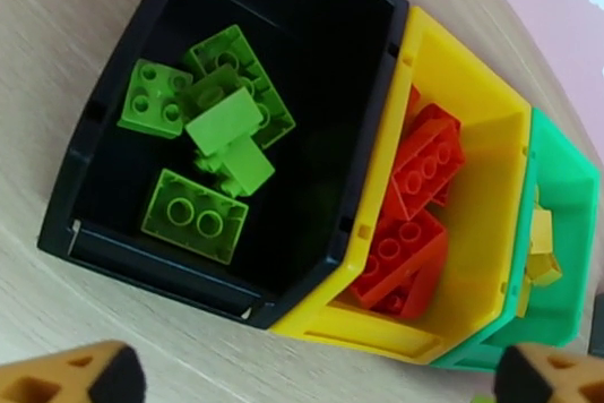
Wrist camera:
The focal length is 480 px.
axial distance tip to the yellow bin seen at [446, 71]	0.207 m
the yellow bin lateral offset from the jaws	right by 0.076 m
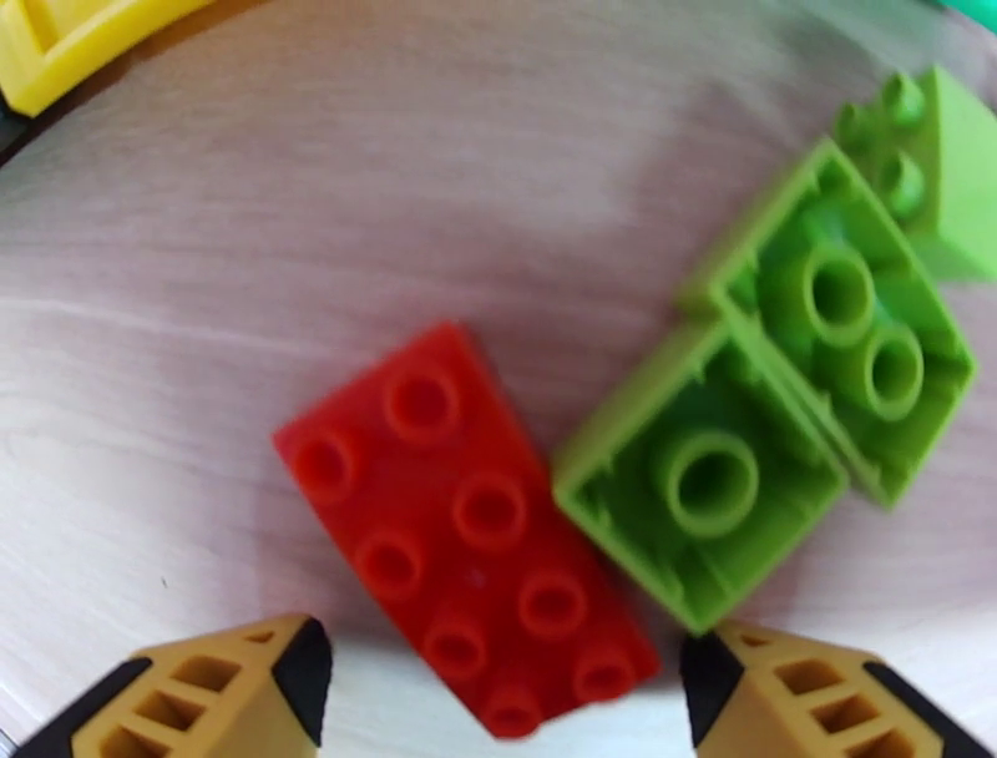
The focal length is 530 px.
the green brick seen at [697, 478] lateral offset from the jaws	right by 0.026 m
